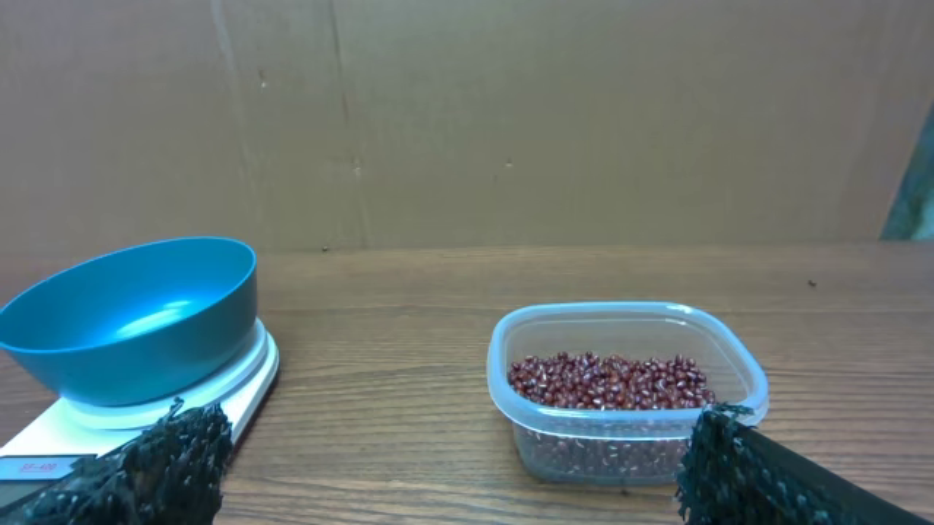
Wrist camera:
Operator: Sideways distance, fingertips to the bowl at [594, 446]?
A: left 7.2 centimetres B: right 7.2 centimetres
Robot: B
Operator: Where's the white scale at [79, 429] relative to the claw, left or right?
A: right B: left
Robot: B
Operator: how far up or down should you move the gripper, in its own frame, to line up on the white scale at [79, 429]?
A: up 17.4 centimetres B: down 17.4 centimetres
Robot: B
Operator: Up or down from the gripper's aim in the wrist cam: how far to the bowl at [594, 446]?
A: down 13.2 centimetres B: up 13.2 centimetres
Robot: A
